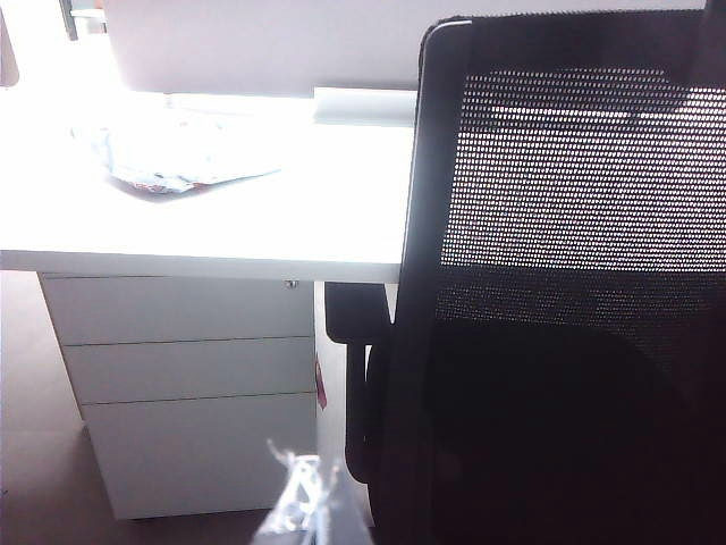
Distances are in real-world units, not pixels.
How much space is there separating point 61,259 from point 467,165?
0.459 meters

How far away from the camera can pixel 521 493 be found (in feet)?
2.109

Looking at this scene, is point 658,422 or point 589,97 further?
point 658,422

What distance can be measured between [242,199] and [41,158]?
0.397 meters

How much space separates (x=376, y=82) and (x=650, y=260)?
2.912 ft

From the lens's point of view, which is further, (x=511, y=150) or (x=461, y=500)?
(x=461, y=500)

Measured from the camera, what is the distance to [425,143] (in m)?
0.415

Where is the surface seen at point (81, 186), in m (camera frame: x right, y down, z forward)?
(-0.417, -0.124, 0.741)

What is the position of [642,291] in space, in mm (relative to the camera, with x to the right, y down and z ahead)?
(267, 17, 512)

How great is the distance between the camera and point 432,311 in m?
0.515

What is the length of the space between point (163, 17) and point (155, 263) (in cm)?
84.8

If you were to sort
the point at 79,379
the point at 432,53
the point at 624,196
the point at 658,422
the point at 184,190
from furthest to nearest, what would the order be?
the point at 79,379, the point at 184,190, the point at 658,422, the point at 624,196, the point at 432,53

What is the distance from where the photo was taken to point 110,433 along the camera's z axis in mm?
1066

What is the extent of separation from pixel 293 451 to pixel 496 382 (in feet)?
2.265

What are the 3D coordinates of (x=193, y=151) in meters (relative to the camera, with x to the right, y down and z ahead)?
(-0.262, -0.178, 0.754)

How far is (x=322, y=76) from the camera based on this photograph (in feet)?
4.005

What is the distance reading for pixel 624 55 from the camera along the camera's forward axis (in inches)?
13.95

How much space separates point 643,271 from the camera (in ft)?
1.633

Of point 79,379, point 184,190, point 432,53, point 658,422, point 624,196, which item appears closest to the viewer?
point 432,53

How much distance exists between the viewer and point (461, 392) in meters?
0.567

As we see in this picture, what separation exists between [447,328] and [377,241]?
5.57 inches

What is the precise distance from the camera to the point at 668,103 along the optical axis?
0.387 m

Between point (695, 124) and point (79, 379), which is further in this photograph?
point (79, 379)
